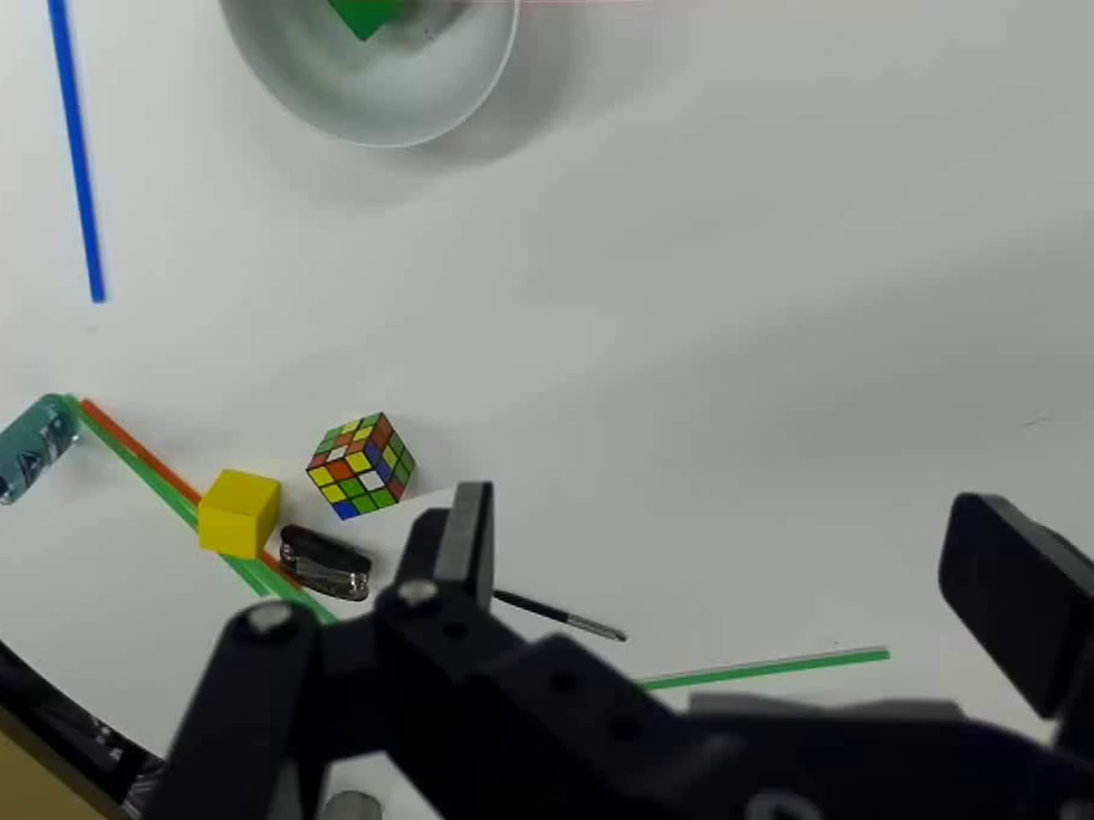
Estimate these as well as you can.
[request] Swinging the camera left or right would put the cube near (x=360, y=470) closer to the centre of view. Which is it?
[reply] Left.
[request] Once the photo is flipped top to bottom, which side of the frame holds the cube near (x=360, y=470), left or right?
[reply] Left.
